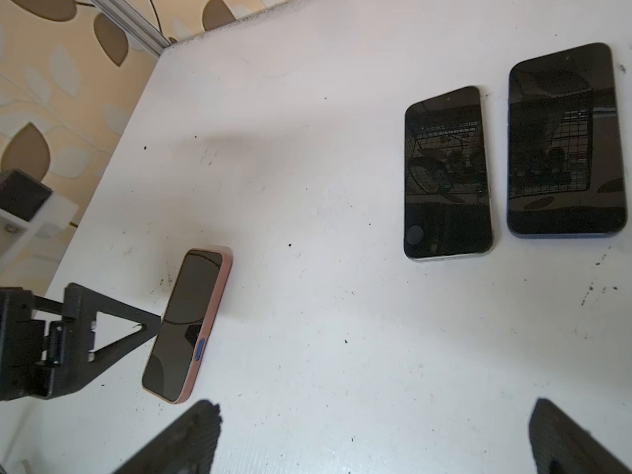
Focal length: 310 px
what is distance of the surface at x=336, y=446 to the camera
a) 89 millimeters
b) 237 millimeters
c) 145 millimeters
b)
At what distance from the camera does the surface at x=592, y=170 appear?
a) 1294 millimeters
b) 353 millimeters
c) 675 millimeters
d) 184 millimeters
d)
distance from camera to the surface at x=275, y=183?
a) 240 millimeters
b) 383 millimeters
c) 150 millimeters
b)
Could you estimate how far the surface at x=414, y=104 is from the camera?
a) 539 millimeters
b) 1855 millimeters
c) 1000 millimeters
d) 290 millimeters
d)
